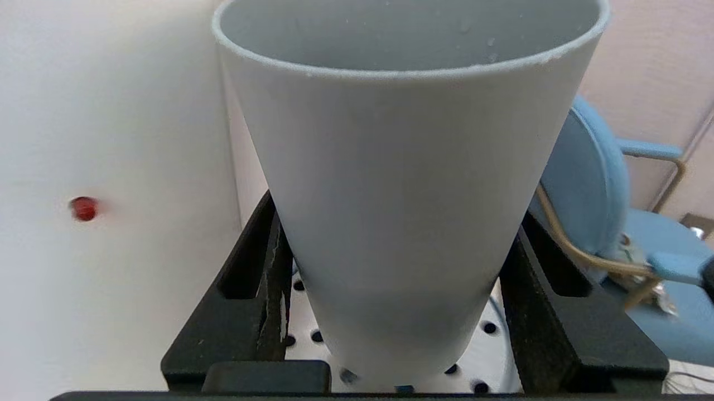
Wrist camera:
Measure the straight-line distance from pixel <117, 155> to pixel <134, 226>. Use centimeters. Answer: It comes to 2.6 cm.
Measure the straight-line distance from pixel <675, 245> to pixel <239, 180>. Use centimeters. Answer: It comes to 135.9 cm.
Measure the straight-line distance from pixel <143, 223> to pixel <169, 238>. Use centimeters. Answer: It comes to 1.0 cm.
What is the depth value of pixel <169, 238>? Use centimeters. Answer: Approximately 12.9 cm.
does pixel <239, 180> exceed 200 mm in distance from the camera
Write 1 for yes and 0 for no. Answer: 0
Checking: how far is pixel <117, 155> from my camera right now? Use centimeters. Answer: I'd estimate 10.9 cm.
